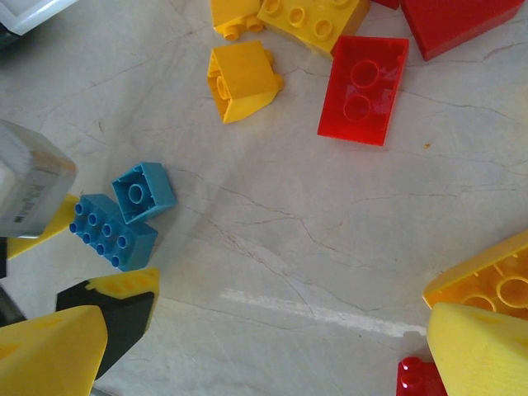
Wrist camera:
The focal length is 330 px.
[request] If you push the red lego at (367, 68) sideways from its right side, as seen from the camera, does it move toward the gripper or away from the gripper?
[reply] toward the gripper
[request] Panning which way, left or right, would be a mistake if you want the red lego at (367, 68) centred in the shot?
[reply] left
